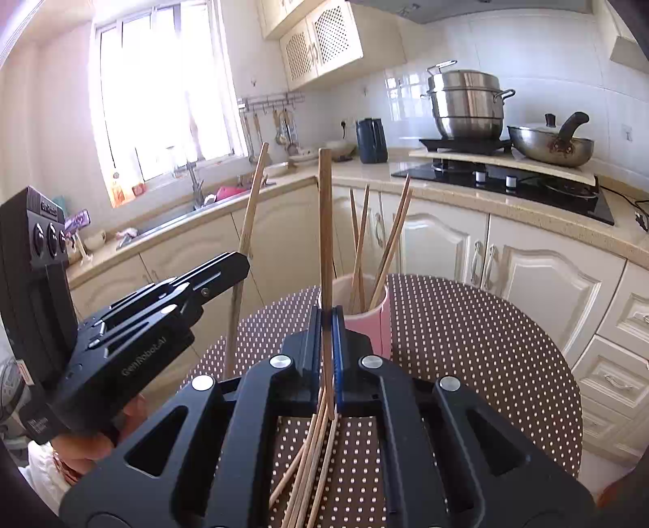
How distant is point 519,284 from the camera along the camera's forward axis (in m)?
0.516

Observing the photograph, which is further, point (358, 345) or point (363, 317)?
point (363, 317)

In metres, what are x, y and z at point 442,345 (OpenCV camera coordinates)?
(0.164, 0.133, 0.307)

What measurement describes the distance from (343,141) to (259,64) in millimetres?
823

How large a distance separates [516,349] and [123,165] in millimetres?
1872

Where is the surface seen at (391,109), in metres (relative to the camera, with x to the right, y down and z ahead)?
(0.397, -0.847, 1.303)

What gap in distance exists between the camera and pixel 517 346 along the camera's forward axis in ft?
0.845

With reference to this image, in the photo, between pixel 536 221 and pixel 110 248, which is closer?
pixel 536 221

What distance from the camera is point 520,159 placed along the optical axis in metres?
0.548

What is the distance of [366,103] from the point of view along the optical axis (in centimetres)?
142.5

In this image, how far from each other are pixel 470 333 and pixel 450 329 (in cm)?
3.2

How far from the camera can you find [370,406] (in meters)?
0.066

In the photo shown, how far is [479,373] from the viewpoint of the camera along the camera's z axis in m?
0.247

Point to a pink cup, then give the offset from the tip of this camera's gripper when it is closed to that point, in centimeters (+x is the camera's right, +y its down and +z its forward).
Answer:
(375, 321), offset (5.0, 3.8, 12.0)

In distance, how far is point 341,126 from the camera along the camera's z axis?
5.551 feet

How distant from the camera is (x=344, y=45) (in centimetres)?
92.9

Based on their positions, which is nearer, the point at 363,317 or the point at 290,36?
the point at 363,317

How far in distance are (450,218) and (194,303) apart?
694mm
